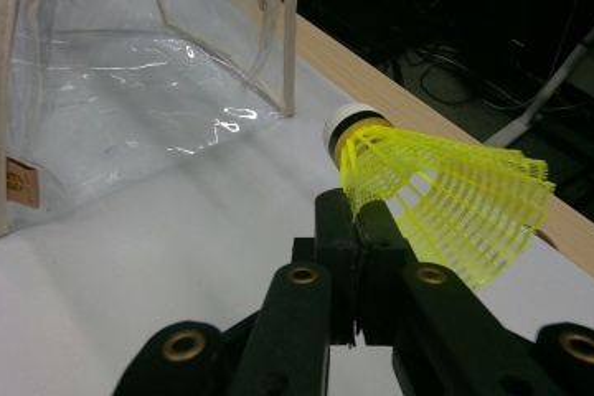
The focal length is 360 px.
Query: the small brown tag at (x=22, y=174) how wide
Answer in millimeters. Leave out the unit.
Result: 18
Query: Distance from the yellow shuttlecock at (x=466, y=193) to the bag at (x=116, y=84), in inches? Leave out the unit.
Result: 13.2
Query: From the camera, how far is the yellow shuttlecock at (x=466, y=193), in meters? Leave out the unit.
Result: 0.121
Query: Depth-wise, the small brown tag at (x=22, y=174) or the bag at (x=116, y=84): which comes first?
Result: small brown tag
